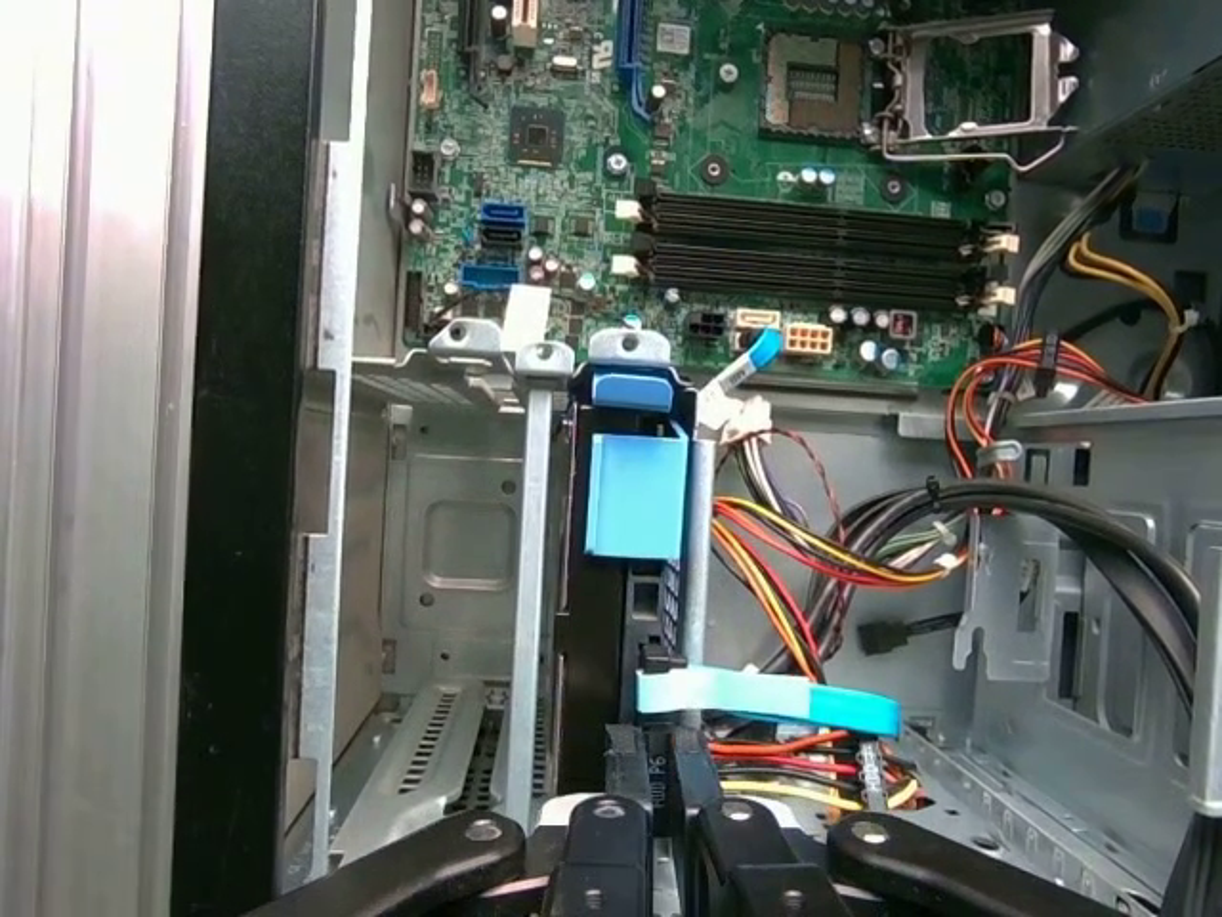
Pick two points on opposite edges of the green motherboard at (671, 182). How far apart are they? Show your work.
Physical span ≈ 24.1 cm
Opposite edges: (411, 167), (1006, 202)
Span in pixels = √((1006 - 411)² + (202 - 167)²) = 596 px
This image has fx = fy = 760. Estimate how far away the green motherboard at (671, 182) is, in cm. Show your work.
Distance from the camera = focal length · physical span / span in pixels = 760 · 24.1 / 596 = 30.7 cm
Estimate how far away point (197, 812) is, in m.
0.139
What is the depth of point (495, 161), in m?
0.295
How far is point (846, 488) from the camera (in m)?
0.324
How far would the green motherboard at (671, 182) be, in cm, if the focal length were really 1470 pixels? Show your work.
Distance from the camera = focal length · physical span / span in pixels = 1470 · 24.1 / 596 = 59.4 cm
